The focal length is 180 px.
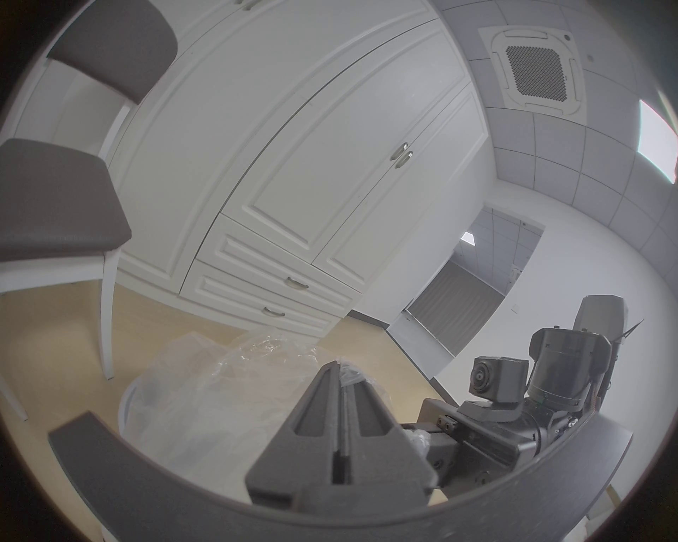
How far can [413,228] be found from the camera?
36.34 inches

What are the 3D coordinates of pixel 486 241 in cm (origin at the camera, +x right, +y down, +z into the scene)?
(359.9, -75.2, 368.0)

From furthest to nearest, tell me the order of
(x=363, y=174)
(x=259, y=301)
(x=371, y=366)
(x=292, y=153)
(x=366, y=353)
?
(x=366, y=353), (x=371, y=366), (x=259, y=301), (x=363, y=174), (x=292, y=153)

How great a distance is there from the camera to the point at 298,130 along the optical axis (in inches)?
18.50

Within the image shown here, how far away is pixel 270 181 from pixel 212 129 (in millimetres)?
237

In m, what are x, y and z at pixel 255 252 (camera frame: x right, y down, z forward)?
(-0.298, -0.071, 0.617)

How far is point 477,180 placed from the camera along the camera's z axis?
6.095 feet

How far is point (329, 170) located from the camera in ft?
1.93

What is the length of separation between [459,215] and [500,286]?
4727 mm

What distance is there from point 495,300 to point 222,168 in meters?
7.38

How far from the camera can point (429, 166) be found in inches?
29.74

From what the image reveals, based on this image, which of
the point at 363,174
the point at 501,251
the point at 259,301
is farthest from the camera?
the point at 501,251

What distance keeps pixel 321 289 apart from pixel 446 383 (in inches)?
78.03

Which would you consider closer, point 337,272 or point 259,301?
point 259,301

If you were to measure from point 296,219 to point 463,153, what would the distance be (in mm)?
995

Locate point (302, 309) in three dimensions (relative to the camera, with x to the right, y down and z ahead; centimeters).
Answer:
(-17.9, 18.5, 87.5)

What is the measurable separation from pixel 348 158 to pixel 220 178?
1.403 ft

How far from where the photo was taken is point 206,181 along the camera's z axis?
432mm

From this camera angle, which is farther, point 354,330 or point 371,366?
point 354,330

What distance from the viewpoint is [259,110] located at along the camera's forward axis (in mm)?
390

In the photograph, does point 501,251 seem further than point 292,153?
Yes

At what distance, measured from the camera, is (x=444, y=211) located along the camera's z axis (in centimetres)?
184.8

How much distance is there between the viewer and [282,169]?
51.9cm
